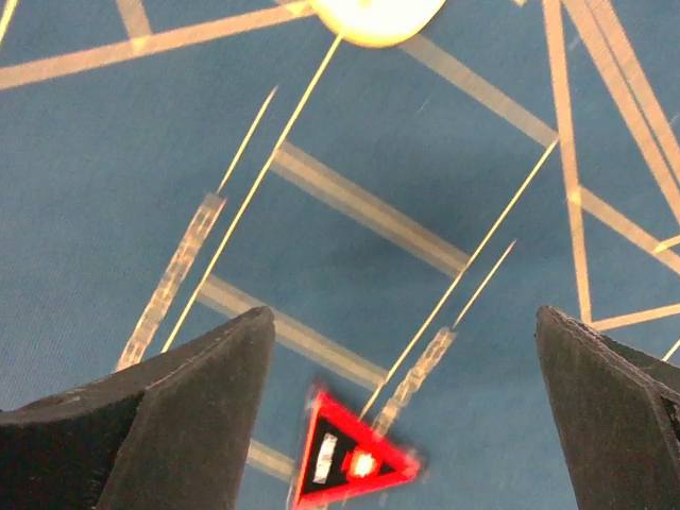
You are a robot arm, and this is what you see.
Looking at the frame, which way is the yellow disc at pixel (376, 23) from the red triangular marker at pixel (355, 464), up or down? -> Up
In which horizontal direction in the image should the gripper be moved to line up with the red triangular marker at pixel (355, 464)? -> Left
After the gripper moves 6 cm in its pointing direction, are the fingertips short of the point level with the yellow disc at pixel (376, 23)? -> Yep
